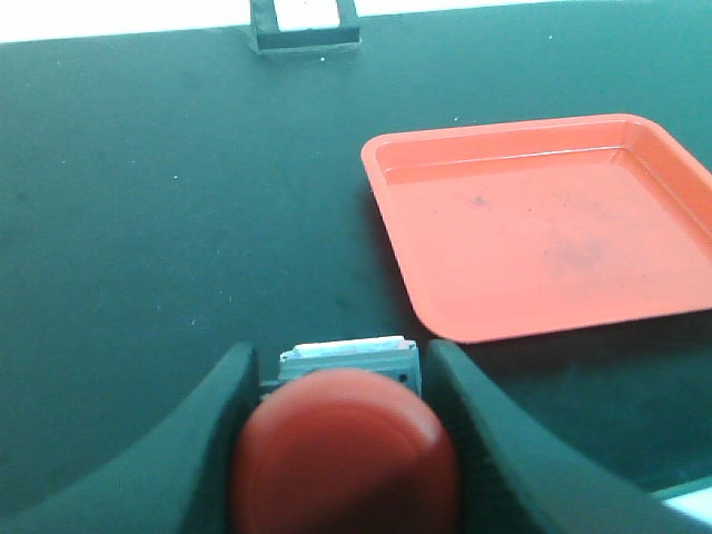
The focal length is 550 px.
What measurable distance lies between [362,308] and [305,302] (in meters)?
0.05

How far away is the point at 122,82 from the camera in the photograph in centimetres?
70.3

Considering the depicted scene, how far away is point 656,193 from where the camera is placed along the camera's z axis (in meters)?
0.56

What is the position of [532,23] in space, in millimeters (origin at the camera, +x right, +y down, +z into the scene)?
(290, -340, 859)

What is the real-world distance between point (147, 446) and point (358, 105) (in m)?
0.63

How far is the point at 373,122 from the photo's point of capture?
65.1cm

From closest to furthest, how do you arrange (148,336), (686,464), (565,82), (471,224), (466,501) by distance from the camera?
1. (466,501)
2. (686,464)
3. (148,336)
4. (471,224)
5. (565,82)

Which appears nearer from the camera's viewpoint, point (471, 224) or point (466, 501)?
point (466, 501)

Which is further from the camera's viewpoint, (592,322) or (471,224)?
(471,224)

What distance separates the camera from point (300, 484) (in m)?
0.07

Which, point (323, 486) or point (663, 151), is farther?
point (663, 151)

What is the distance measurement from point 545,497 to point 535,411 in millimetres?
357

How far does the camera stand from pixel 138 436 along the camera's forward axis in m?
0.37

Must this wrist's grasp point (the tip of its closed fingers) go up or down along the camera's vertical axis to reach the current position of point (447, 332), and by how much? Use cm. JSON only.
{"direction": "down", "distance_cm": 3.5}

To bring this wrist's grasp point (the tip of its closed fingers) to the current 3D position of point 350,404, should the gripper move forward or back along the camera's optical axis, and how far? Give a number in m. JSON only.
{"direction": "back", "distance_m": 0.033}

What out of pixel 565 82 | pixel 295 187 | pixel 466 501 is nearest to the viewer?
pixel 466 501

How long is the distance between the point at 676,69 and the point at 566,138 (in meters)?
0.29

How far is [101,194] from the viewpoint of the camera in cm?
54.7

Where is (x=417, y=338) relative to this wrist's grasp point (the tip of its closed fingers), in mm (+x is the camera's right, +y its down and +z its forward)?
(57, 45, 309)

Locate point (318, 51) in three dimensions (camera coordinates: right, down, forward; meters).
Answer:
(-0.037, -0.270, 0.777)

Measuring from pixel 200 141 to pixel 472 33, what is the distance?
459 mm

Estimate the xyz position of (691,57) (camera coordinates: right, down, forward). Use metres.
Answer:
(0.494, -0.265, 0.790)

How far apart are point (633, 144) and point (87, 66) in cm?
68.1

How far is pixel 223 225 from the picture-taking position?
20.42 inches

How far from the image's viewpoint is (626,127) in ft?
2.00

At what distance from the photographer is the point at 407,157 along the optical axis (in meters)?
0.58

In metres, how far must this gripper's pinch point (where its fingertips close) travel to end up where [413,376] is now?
0.09
